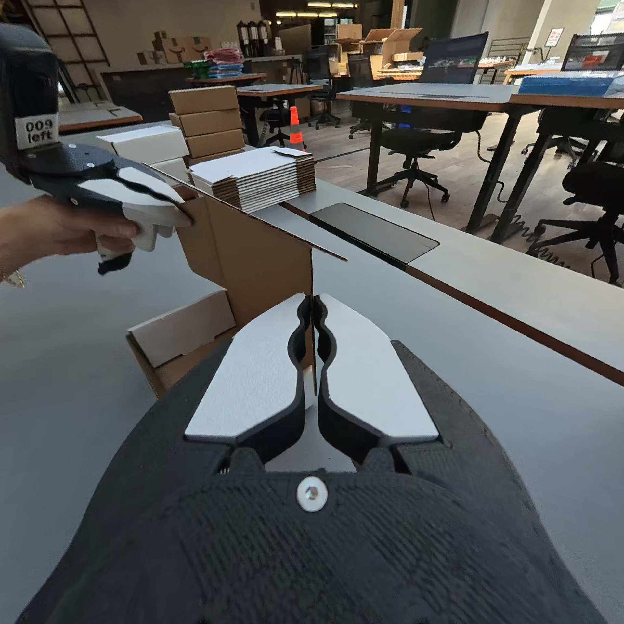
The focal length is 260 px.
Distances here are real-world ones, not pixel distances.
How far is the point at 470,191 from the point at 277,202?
2.546 metres

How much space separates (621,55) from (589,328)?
358.6cm

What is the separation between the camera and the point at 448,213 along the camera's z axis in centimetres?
212.3

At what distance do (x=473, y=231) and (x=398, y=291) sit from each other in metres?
1.882

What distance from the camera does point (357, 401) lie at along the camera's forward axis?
72 millimetres

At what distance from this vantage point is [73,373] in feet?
0.955

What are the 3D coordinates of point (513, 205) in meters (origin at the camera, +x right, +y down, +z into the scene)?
(1.220, -0.645, 1.586)

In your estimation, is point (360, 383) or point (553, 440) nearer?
point (360, 383)

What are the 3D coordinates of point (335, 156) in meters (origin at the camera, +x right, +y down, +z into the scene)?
(0.320, -2.111, 3.553)

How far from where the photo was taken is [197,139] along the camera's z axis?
0.651m

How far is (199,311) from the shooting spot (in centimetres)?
28.5

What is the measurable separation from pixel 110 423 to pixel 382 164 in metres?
3.577

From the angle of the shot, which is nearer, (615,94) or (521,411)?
(521,411)

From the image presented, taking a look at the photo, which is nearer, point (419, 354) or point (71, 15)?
point (419, 354)

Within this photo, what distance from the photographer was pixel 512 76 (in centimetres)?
277.7

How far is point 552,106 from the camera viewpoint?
1116mm

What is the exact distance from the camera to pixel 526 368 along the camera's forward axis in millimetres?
266

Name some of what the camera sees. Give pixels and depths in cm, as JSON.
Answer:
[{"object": "tray", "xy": [179, 332], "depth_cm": 28.3}, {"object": "dark inset panel", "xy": [371, 229], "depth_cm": 49.7}]
